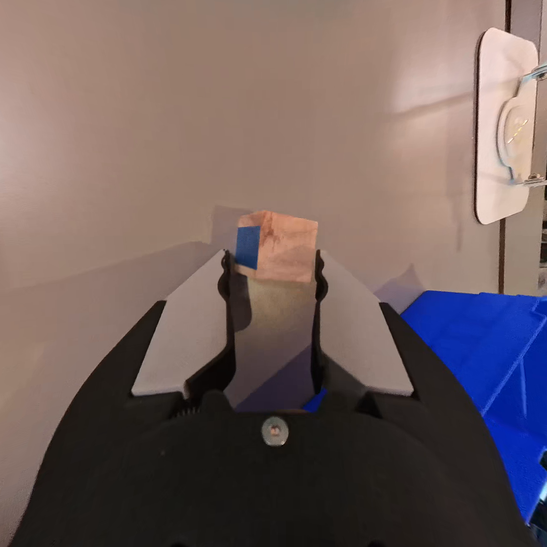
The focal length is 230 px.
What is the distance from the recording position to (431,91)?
236 mm

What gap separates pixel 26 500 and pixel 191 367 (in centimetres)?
15.4

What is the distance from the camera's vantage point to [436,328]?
212 millimetres

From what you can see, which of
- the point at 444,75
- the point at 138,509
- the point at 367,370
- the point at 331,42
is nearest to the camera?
the point at 138,509

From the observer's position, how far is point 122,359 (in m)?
0.07

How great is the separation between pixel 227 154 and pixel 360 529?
170 millimetres

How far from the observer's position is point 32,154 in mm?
108

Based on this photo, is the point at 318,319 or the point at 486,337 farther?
the point at 486,337

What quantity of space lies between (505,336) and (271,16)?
0.28 metres

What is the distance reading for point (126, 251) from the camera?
0.13 m

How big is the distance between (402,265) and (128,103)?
10.50 inches

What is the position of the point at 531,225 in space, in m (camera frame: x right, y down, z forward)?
(0.454, -0.085, 0.405)

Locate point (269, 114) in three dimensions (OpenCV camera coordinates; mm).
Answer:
(-3, -111, 160)

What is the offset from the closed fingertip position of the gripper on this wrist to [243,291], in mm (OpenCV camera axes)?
(-21, 27, 15)

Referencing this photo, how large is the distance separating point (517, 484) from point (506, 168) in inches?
15.26

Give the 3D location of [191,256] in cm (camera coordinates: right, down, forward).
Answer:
(-5.3, -1.1, 14.7)

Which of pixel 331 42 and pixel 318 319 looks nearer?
pixel 318 319

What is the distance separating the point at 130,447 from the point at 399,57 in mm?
319

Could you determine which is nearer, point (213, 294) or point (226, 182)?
point (213, 294)

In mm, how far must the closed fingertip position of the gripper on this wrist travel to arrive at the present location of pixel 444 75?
280

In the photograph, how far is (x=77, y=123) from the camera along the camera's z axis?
0.11 metres

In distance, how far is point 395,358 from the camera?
0.229 feet

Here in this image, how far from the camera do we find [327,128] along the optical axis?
184mm

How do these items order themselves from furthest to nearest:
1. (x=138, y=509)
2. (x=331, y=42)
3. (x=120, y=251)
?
(x=331, y=42) > (x=120, y=251) > (x=138, y=509)

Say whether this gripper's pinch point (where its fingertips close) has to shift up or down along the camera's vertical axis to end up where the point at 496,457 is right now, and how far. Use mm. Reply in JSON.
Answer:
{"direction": "down", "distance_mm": 54}

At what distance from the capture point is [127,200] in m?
0.13

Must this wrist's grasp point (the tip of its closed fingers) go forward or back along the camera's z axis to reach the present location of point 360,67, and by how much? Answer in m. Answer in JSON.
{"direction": "forward", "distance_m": 0.038}
